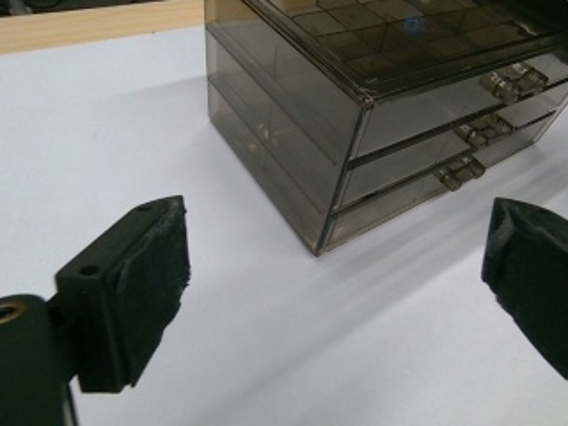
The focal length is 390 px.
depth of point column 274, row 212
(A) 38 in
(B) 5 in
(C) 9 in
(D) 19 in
C

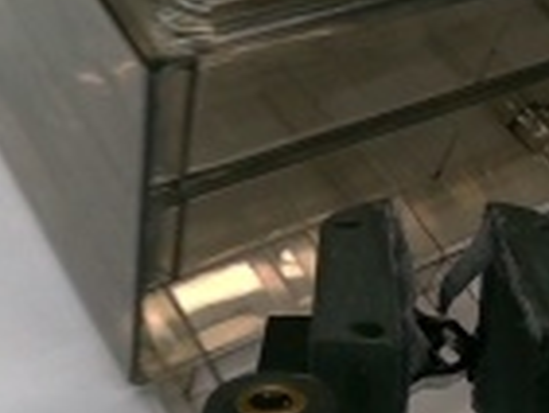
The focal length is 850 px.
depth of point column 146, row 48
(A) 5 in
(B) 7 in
A

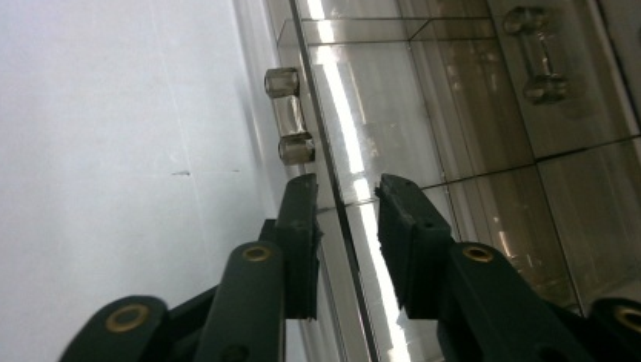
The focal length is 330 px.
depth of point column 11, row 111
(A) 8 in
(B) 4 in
B

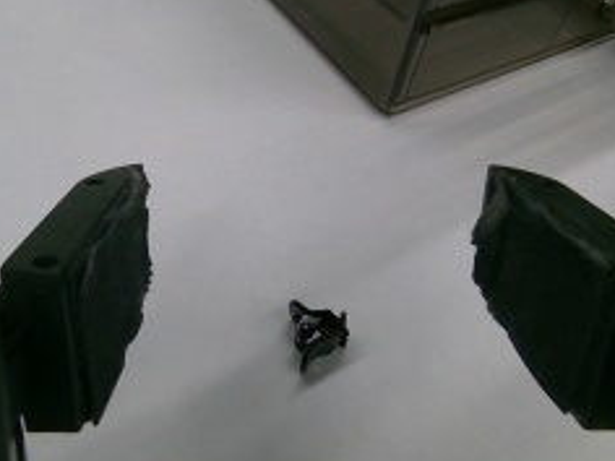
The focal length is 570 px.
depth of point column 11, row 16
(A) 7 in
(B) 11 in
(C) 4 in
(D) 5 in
A

